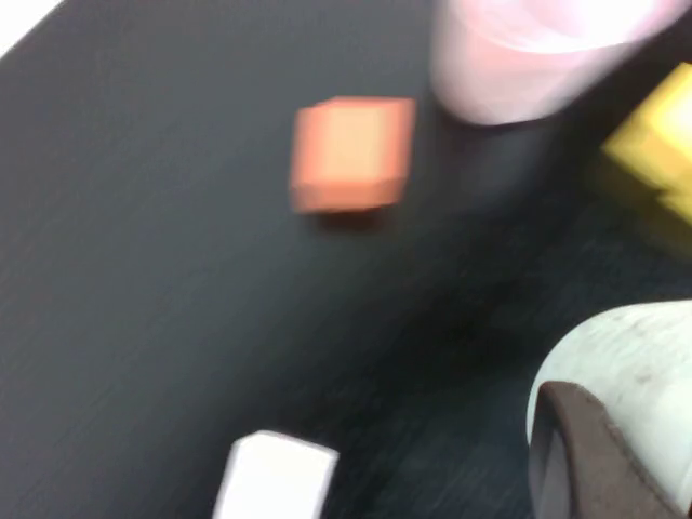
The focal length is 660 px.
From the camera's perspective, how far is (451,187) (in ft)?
1.092

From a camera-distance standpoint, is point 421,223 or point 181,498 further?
point 421,223

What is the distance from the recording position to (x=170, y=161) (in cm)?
33.9

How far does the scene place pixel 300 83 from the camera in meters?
0.349

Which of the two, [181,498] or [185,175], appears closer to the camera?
[181,498]

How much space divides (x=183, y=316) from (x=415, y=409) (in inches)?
4.71

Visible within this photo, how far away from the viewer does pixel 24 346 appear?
317 mm

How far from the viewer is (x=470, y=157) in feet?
1.105

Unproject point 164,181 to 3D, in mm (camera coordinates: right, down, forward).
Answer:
(-94, -43, 337)

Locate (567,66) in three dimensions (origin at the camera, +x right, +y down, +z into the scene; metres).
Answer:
(0.086, -0.078, 0.259)

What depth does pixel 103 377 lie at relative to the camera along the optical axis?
31.3cm

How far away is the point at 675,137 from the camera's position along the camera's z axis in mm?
291

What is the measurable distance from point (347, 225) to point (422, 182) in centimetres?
4.4

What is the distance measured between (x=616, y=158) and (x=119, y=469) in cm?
28.3

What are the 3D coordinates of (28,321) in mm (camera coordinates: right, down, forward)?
(-154, 27, 320)

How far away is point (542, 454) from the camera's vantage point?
0.373ft

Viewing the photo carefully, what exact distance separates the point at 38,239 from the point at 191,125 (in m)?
0.095

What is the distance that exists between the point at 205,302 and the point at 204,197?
54mm

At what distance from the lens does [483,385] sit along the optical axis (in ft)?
1.005

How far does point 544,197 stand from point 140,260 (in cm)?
20.4
